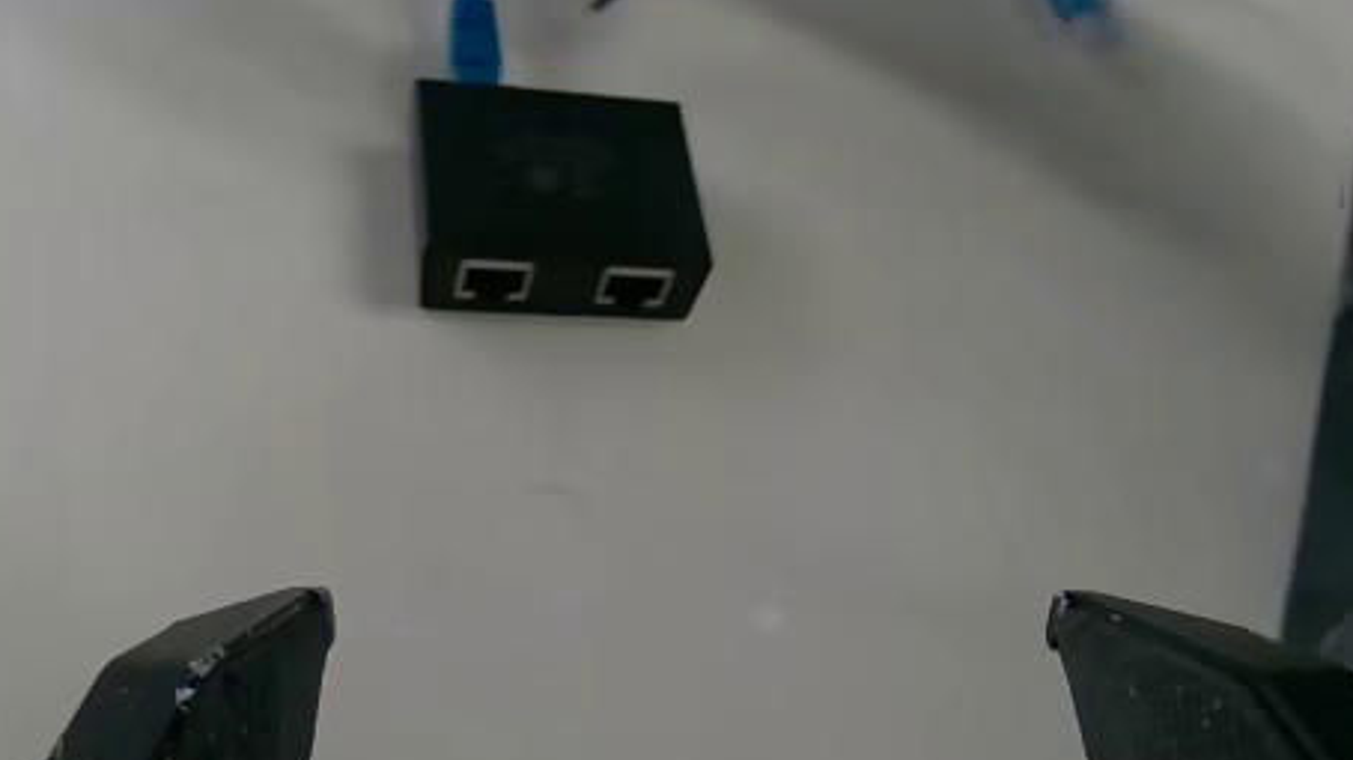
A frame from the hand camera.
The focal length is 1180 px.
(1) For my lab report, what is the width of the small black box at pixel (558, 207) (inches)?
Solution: Probably around 1.9 in.
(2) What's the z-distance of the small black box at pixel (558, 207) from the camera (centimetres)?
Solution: Close to 19.8 cm.
